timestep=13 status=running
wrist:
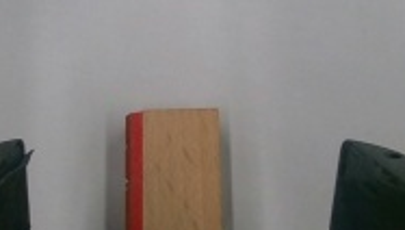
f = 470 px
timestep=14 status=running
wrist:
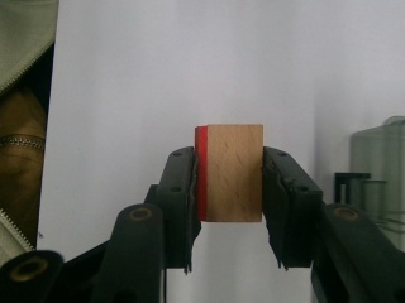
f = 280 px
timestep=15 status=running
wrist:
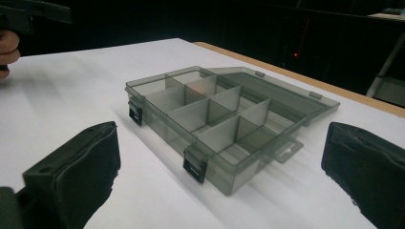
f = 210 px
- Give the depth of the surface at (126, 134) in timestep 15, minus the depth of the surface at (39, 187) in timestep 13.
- 12.2 cm.
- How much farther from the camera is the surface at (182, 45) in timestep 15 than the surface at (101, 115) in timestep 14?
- 47.1 cm.
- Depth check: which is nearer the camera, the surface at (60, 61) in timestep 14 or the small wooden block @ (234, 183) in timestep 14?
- The small wooden block @ (234, 183) in timestep 14.
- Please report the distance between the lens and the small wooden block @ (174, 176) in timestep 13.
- 12.1 cm.
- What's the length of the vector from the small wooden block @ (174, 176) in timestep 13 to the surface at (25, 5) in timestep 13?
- 7.3 cm.
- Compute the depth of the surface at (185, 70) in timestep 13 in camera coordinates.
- 14.2 cm.
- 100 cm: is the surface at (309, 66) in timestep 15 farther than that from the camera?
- Yep.
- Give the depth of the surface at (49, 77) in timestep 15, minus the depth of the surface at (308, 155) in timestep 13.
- 23.5 cm.
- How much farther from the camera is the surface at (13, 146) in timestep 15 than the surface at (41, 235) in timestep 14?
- 7.5 cm.
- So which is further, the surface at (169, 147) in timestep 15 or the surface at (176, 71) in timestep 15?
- The surface at (176, 71) in timestep 15.
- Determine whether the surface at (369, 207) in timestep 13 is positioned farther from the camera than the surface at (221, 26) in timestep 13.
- Nope.
